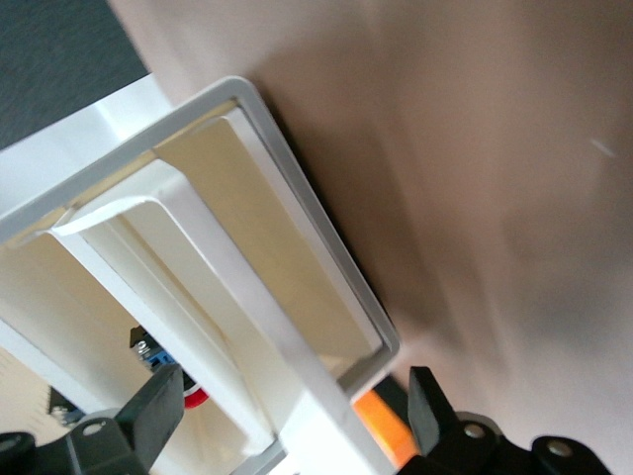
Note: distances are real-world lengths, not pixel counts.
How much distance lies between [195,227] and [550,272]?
155 millimetres

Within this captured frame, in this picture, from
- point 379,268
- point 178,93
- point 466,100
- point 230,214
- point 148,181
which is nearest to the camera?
point 466,100

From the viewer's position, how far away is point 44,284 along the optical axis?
0.925 feet

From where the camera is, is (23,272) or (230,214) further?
(230,214)

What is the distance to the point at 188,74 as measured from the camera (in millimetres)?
427

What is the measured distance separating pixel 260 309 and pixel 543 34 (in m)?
0.163

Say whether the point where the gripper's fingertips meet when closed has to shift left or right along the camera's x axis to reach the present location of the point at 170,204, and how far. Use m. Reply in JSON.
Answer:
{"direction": "left", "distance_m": 0.061}

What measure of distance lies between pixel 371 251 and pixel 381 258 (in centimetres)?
1.2

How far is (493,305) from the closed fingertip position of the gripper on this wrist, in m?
0.105

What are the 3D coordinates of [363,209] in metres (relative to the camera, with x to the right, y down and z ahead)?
(0.029, -0.021, 0.253)

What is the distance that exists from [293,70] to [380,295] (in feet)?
0.647

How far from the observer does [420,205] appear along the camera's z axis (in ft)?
0.628

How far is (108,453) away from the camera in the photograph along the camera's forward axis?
9.5 centimetres

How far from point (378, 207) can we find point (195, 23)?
0.222 metres

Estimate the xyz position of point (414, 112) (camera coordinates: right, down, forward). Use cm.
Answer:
(3.8, -5.2, 15.3)

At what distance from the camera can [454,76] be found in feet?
0.414

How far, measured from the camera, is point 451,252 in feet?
0.638

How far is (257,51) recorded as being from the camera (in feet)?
0.801

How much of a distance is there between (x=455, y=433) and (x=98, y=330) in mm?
312

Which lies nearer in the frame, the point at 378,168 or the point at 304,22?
the point at 304,22

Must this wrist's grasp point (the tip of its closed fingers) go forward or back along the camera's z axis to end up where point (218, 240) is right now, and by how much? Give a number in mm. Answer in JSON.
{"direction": "forward", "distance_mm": 27}

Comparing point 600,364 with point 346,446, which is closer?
point 600,364

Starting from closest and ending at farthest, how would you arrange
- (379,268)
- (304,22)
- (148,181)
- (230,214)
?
1. (304,22)
2. (148,181)
3. (379,268)
4. (230,214)

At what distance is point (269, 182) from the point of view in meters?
0.293

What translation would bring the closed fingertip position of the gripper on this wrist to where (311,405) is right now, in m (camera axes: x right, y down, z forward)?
(0.005, 0.036, 0.065)

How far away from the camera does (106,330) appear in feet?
1.080

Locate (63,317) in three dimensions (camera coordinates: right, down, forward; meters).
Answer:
(-0.194, 0.057, 0.288)
